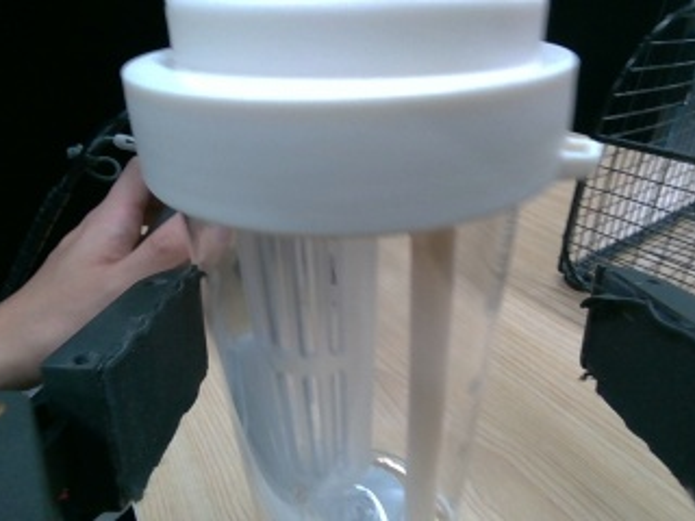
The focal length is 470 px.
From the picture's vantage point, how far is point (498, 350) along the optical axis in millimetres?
263

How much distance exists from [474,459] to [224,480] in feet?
0.35

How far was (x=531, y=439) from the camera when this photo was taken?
0.21 metres

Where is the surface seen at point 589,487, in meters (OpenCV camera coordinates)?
(0.099, 0.092, 0.189)

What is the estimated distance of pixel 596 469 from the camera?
19.5 cm

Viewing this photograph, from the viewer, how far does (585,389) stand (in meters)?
0.23

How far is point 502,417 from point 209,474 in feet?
0.44

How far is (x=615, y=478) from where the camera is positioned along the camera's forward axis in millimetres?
192

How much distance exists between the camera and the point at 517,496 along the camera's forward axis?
0.19 metres

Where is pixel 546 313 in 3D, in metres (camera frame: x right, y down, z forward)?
(0.123, 0.033, 0.290)

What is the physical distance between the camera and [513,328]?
0.28 meters

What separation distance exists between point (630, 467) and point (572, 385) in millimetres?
48

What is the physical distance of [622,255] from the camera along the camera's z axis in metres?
0.34

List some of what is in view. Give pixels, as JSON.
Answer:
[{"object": "tumbler", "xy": [352, 270]}]
